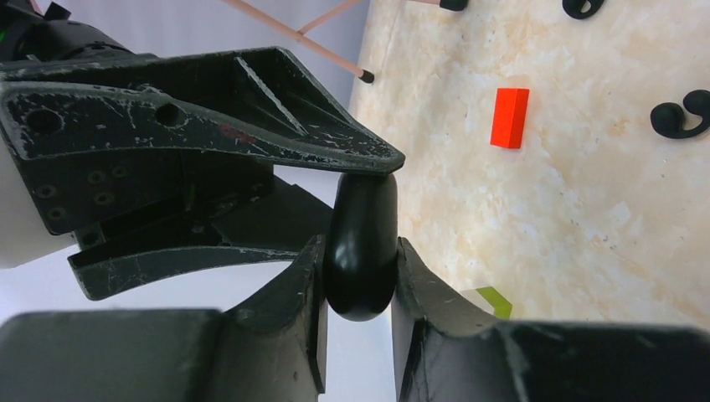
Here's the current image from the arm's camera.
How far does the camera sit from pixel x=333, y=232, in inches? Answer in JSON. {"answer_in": 4.8}
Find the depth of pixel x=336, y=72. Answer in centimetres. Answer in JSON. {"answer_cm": 76.4}
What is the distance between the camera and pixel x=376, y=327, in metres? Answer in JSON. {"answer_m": 0.668}
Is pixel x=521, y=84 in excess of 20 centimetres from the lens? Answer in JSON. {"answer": true}
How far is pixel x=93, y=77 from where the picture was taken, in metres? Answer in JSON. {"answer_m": 0.111}
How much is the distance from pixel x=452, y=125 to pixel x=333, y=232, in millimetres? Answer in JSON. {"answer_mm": 327}
